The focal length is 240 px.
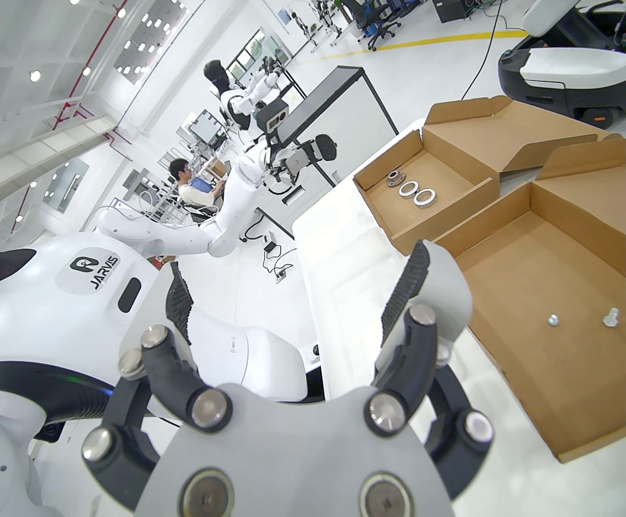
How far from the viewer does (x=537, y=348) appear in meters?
0.289

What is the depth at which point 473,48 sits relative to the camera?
2.020m

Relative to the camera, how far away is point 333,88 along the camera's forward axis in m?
0.879

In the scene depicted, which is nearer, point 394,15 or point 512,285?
point 512,285

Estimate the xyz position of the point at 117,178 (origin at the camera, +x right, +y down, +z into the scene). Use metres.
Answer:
(-4.323, -1.682, 5.417)

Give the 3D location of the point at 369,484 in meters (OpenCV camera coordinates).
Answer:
(0.014, 0.048, 0.045)

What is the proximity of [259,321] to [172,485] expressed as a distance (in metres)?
2.276

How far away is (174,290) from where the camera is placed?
0.102m

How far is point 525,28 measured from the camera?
1027 millimetres

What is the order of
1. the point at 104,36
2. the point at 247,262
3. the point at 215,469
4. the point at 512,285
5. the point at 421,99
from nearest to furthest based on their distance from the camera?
the point at 215,469 < the point at 512,285 < the point at 421,99 < the point at 247,262 < the point at 104,36

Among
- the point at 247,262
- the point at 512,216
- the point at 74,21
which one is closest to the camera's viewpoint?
the point at 512,216

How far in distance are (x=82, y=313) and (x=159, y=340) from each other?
334 mm

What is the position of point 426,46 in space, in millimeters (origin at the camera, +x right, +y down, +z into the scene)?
(1558, -2515, 2696)

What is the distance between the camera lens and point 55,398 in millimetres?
273

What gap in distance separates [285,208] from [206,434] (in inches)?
43.15

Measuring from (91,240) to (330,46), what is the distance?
581.2cm

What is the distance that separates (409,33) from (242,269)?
424.1 centimetres

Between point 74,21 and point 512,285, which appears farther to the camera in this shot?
point 74,21

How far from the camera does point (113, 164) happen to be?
17.648ft

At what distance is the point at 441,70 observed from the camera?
2215mm

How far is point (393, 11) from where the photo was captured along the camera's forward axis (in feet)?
11.627

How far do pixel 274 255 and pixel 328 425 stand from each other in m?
2.638

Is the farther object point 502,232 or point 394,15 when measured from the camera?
point 394,15
